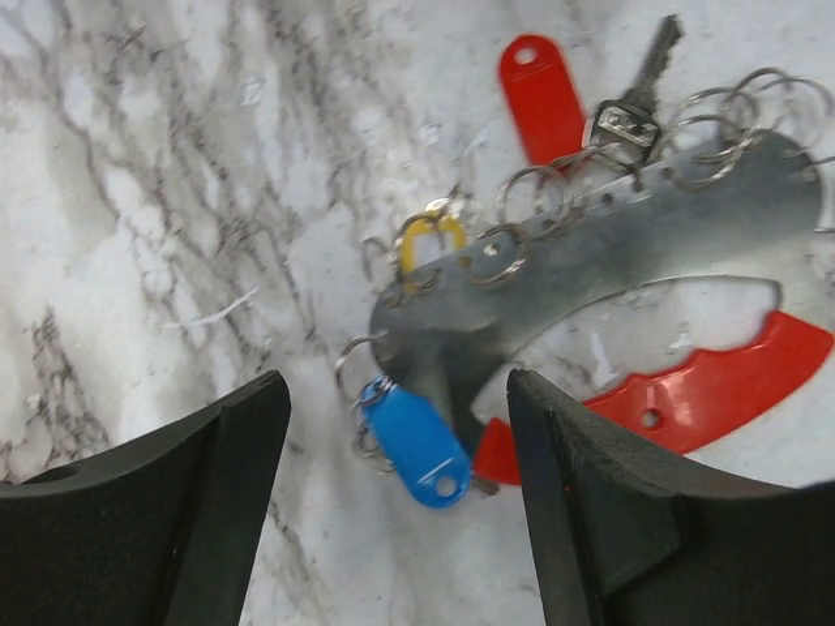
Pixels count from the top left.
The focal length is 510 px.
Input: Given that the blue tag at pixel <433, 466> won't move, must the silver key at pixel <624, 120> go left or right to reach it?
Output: left
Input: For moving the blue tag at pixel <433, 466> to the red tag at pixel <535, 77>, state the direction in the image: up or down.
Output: up
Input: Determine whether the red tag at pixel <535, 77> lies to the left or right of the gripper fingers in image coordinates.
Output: right
